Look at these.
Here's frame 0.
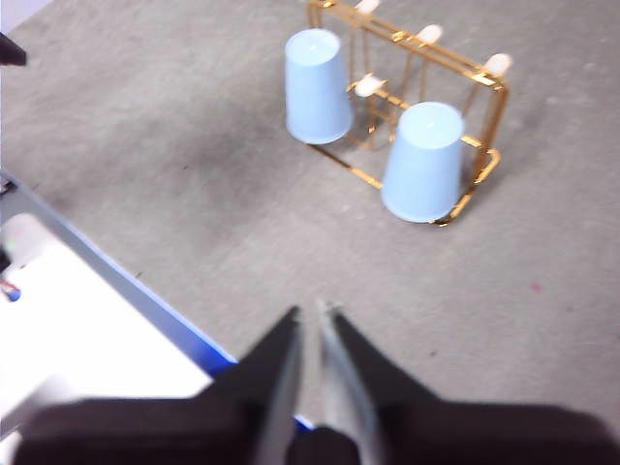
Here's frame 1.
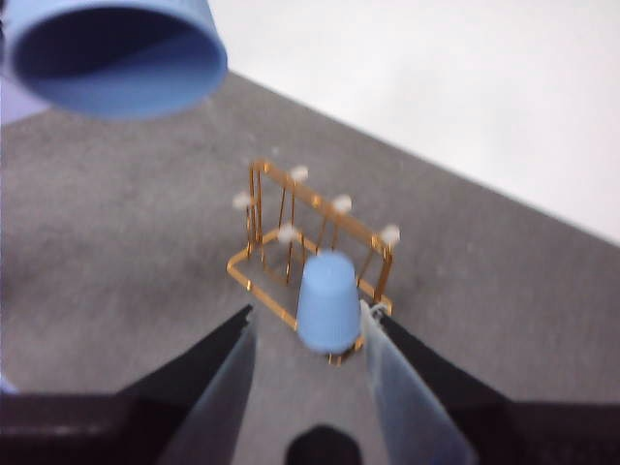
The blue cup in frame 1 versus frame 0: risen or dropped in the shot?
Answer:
dropped
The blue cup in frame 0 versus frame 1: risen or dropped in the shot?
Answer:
risen
